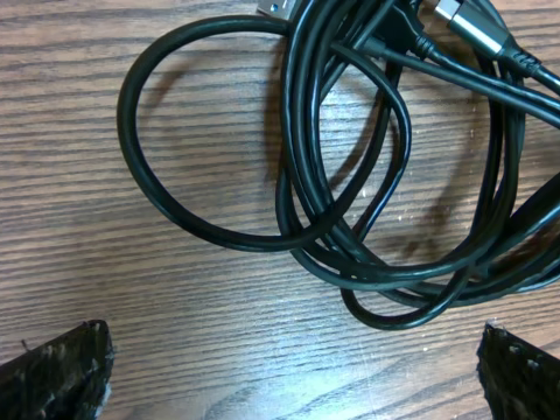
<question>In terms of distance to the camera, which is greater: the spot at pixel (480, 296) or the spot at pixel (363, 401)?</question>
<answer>The spot at pixel (363, 401).</answer>
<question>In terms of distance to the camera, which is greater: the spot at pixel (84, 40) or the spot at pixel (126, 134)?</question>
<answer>The spot at pixel (84, 40).</answer>
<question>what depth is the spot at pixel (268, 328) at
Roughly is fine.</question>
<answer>0.17 m.</answer>
